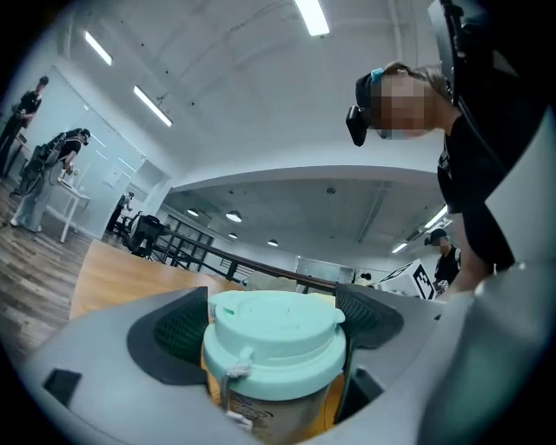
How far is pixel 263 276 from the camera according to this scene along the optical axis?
0.848 metres

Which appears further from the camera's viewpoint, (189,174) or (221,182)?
(189,174)

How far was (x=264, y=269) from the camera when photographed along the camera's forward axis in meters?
1.060

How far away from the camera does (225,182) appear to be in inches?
88.00

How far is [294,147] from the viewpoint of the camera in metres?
1.727

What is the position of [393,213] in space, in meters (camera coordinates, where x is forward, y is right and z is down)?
(3.064, 3.433, -0.254)

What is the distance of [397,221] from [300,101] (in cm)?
425.6

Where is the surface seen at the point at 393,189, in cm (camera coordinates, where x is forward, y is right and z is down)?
(244.1, 278.9, -78.5)

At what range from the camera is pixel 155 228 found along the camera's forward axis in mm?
1876

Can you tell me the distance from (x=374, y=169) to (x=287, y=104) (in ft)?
6.424

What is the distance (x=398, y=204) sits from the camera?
2.750m

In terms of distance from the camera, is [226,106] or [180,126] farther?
[180,126]

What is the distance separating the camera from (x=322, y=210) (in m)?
4.082

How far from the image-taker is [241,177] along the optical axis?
1990mm

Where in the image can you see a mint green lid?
[275, 324]

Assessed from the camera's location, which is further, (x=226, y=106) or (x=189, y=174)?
(x=189, y=174)

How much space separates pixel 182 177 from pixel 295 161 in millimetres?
3438

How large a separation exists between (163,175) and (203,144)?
146.3cm
